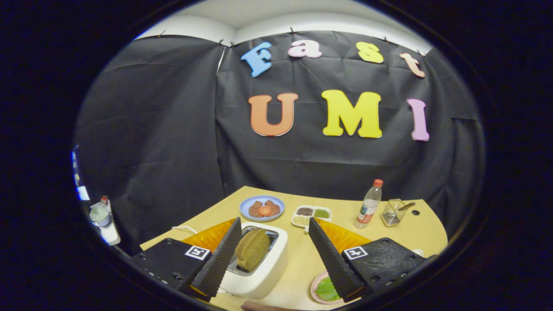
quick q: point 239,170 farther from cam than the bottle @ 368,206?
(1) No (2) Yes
2
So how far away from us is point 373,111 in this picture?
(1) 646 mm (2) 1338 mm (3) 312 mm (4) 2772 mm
1
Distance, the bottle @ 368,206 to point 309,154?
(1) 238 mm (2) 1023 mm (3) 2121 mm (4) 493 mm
4
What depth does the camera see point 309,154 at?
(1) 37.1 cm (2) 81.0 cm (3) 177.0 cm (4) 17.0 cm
2
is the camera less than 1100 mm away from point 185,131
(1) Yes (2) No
1
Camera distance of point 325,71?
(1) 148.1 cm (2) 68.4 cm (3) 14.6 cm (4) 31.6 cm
2
